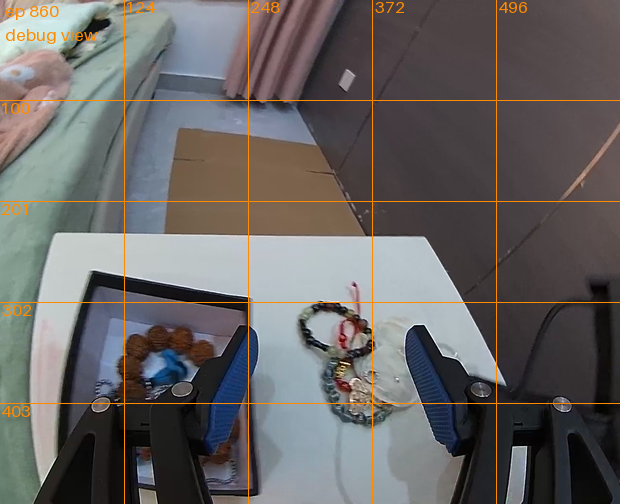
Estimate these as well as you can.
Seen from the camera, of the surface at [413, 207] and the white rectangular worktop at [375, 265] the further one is the surface at [413, 207].
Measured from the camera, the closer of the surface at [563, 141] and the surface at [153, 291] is the surface at [153, 291].
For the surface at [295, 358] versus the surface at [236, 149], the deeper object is the surface at [236, 149].
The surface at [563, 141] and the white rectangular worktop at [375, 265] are 20.9 inches apart.
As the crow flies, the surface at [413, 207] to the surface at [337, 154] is 19.7 inches.
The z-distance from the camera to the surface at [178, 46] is 44.0 inches.
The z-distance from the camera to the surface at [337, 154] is 47.7 inches.
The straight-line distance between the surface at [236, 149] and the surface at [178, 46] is 28.2 inches.
